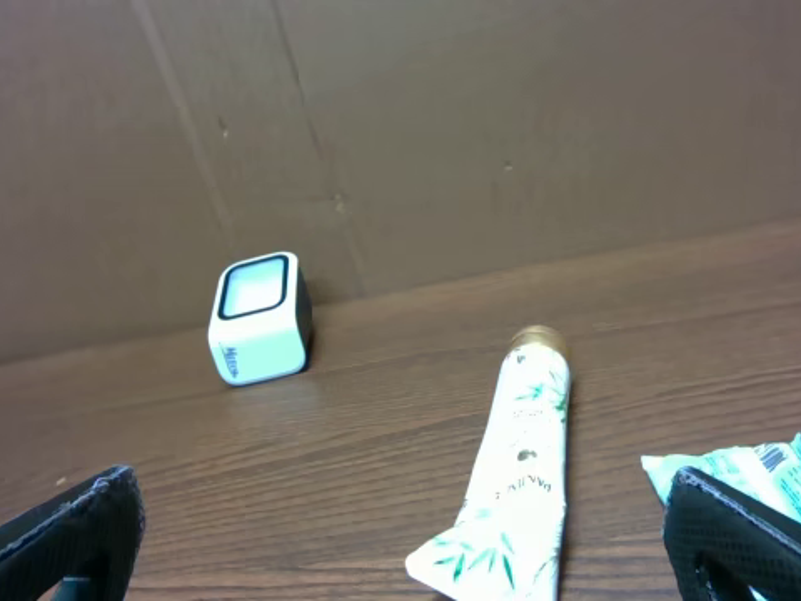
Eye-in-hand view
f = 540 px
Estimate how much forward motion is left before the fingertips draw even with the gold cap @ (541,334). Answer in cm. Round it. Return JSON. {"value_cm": 28}
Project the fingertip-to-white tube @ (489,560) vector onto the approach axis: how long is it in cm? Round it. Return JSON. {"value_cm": 11}
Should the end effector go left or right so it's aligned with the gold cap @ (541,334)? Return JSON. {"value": "right"}
